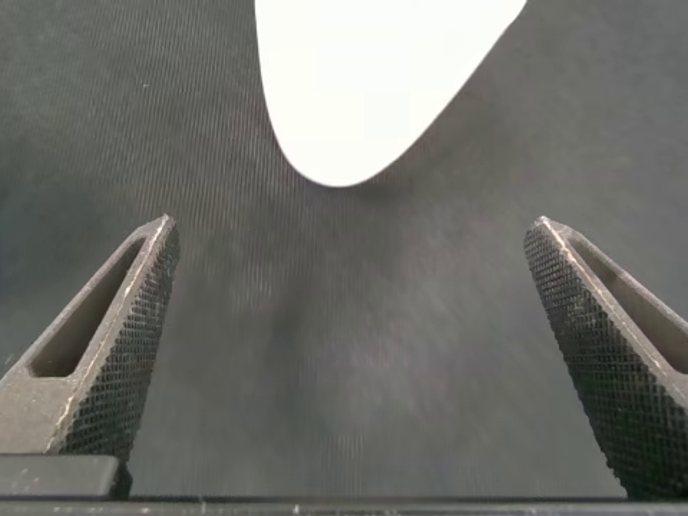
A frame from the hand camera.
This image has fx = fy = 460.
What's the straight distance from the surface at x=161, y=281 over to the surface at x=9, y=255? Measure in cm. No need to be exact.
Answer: 11 cm
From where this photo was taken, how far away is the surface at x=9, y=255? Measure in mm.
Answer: 171 mm
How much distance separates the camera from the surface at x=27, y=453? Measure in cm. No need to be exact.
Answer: 6 cm
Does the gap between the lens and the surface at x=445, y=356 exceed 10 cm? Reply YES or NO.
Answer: YES
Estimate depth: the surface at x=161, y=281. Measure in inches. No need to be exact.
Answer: 4 in
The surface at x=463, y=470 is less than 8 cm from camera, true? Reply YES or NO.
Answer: NO
